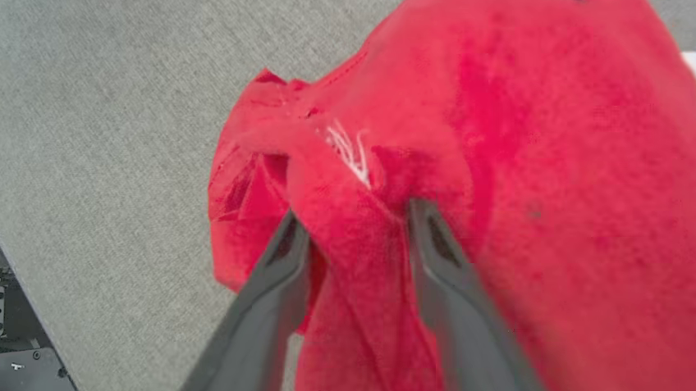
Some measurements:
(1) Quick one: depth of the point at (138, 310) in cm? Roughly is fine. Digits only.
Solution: 18
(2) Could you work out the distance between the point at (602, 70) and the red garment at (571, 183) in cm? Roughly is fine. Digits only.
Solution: 3
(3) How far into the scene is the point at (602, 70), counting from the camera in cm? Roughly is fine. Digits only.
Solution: 10
